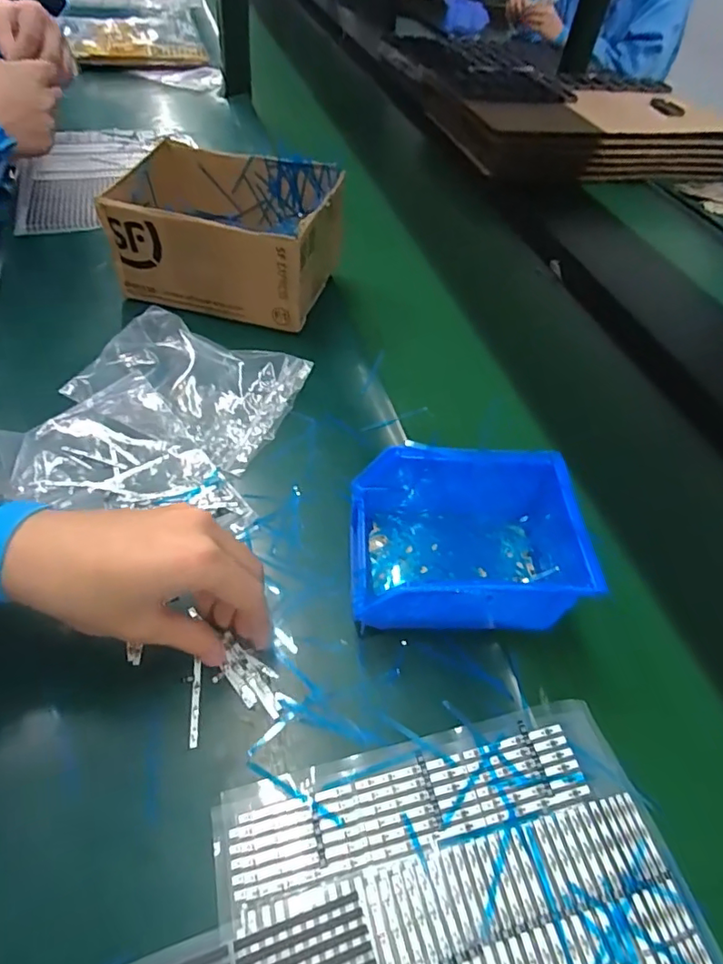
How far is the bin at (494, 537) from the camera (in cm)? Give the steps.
Edges: (349, 540), (591, 540)
Actual size ≈ 16.0 cm
Size in the image = 591 - 349 = 242 px
Focal length ≈ 540 px
Distance = focal length × actual size / size in the image = 540 × 16.0 / 242 = 35.7 cm
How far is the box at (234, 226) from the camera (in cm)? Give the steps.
Edges: (95, 205), (341, 244)
Actual size ≈ 26.2 cm
Size in the image = √((341 - 95)² + (244 - 205)²) = 249 px
Distance = focal length × actual size / size in the image = 540 × 26.2 / 249 = 56.8 cm
